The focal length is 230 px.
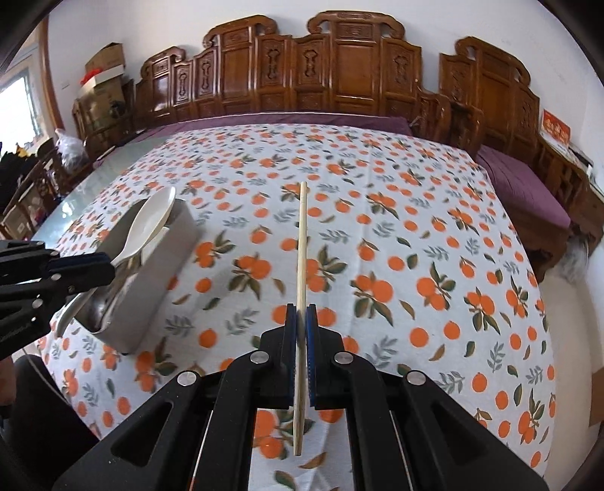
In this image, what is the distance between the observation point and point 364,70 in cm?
90.1

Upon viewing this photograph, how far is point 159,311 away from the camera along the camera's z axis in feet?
0.756

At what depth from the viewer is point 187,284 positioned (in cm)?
25.5

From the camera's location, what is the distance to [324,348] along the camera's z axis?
88 millimetres

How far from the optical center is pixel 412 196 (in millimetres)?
349

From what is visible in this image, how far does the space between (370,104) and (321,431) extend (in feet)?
4.307

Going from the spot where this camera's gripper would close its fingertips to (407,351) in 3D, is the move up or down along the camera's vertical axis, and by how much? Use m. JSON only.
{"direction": "down", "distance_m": 0.054}

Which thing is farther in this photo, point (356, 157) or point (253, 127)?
point (253, 127)

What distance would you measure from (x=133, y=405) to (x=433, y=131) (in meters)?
0.957

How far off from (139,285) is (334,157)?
0.413 m

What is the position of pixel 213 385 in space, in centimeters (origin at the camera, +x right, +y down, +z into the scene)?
(-3.2, 4.8, 7.1)

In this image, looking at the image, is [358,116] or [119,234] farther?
[358,116]

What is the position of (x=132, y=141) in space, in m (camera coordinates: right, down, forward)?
(-1.244, -0.839, 1.231)

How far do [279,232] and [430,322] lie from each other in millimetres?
214

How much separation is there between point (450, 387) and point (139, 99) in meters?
2.400

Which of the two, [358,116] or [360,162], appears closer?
[360,162]

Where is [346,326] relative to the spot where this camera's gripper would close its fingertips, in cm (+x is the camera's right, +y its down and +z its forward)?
(4.3, 3.3, 8.4)

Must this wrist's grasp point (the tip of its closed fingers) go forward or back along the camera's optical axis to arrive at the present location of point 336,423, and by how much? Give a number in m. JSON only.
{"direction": "forward", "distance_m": 0.024}

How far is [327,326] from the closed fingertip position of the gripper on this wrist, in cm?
9.5

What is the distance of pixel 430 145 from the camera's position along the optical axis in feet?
1.684

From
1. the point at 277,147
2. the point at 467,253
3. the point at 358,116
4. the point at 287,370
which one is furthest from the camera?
the point at 358,116

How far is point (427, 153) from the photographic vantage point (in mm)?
470

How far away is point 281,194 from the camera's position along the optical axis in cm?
36.3

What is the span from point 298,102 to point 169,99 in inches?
40.95

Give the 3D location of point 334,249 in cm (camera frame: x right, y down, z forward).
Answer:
(4.1, -0.7, 28.0)

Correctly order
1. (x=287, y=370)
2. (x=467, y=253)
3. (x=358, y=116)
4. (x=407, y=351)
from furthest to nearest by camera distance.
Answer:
(x=358, y=116), (x=467, y=253), (x=407, y=351), (x=287, y=370)

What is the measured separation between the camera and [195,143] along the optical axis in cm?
58.5
